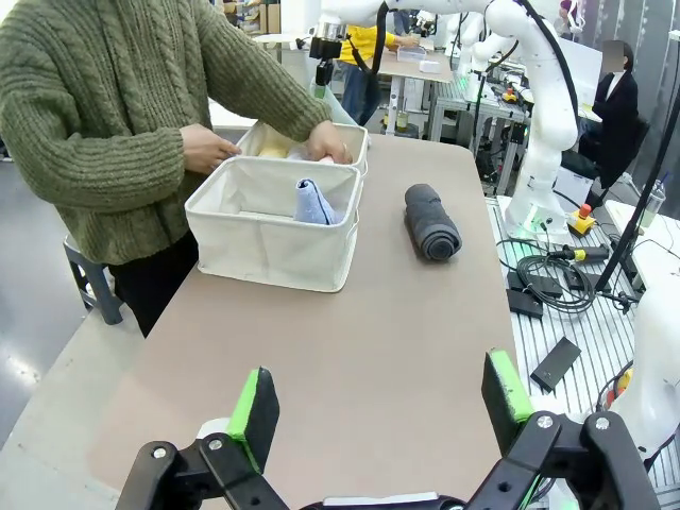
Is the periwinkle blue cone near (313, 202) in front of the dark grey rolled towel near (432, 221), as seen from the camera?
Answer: Yep.
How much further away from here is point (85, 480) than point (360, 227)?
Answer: 228 mm.
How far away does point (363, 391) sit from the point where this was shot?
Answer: 522 mm.
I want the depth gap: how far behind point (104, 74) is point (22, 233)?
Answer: 1756 mm.
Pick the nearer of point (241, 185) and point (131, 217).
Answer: Point (131, 217).
